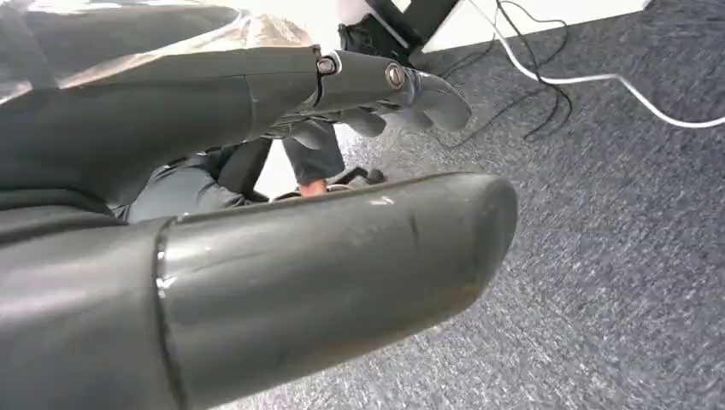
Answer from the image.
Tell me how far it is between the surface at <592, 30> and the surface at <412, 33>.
I'd say 0.589 m.
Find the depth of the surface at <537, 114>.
About 0.782 m.
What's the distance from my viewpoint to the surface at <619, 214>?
Roughly 0.567 m.
